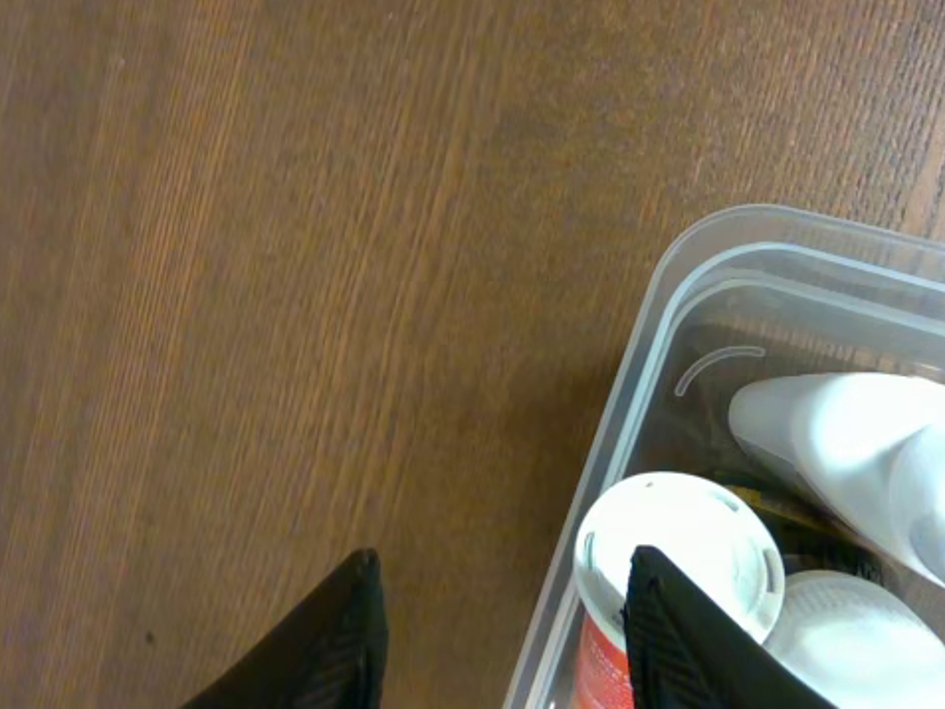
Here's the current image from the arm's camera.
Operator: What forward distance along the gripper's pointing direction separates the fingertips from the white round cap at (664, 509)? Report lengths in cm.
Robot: 1.9
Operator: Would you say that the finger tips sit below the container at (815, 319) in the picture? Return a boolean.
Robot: true
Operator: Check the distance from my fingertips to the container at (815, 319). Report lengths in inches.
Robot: 6.1
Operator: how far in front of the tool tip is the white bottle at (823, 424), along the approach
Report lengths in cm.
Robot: 2.6
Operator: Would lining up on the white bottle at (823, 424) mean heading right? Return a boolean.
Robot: true
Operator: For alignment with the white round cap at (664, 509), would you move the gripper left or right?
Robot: right
